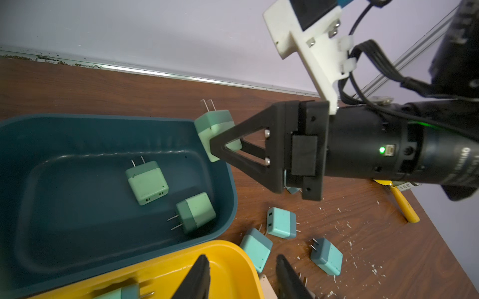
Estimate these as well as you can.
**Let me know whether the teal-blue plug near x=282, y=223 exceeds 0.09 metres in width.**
No

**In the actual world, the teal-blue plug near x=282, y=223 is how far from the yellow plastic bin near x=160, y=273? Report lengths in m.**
Approx. 0.186 metres

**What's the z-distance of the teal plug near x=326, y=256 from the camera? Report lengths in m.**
Approx. 0.285 metres

